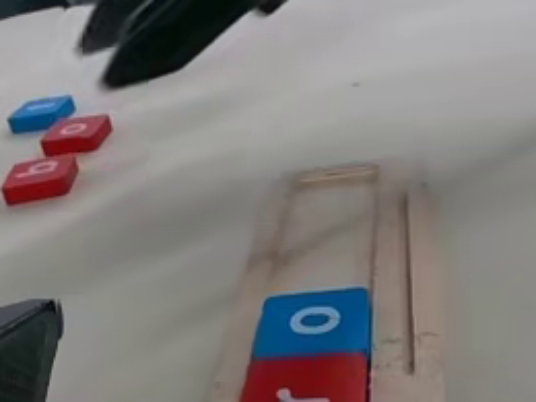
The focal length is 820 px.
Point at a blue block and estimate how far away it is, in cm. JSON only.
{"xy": [302, 324], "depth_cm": 22.0}
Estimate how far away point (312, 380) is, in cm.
20.0
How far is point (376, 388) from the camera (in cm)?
19.9
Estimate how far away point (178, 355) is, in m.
0.242
